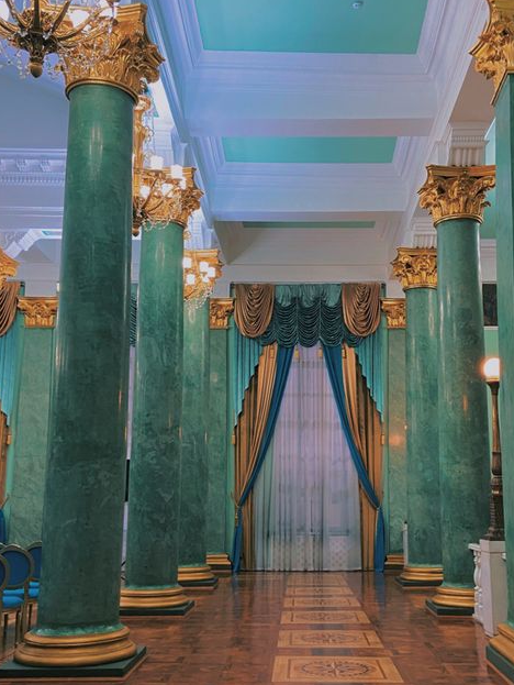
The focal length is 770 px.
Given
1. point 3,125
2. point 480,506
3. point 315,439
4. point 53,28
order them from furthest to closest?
point 315,439
point 3,125
point 480,506
point 53,28

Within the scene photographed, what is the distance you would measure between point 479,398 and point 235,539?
6301 millimetres

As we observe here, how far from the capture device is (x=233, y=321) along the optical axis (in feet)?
44.5

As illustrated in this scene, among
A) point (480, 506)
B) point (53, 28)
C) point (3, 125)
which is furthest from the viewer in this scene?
point (3, 125)

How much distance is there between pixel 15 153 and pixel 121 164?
17.1ft

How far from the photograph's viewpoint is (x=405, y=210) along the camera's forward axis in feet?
36.2

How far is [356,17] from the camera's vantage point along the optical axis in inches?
303

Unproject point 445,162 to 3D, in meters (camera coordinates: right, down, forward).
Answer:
(1.97, -1.87, 8.08)

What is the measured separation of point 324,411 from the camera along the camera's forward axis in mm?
13421

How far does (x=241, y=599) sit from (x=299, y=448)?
490 cm

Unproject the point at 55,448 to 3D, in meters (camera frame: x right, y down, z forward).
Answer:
(-1.26, 0.66, 4.91)

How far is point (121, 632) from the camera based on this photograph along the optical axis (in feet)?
16.0

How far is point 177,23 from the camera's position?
24.8 ft

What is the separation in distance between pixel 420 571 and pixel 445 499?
89.1 inches

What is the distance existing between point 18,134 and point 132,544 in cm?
513

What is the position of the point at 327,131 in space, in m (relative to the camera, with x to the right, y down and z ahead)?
(0.79, -2.33, 8.70)

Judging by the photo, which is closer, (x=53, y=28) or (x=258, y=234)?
(x=53, y=28)

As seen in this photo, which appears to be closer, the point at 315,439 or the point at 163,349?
the point at 163,349

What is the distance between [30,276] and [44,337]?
1.13 meters

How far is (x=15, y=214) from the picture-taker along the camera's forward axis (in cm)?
1150

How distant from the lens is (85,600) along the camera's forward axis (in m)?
4.75

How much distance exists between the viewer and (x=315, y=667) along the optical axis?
15.8 feet
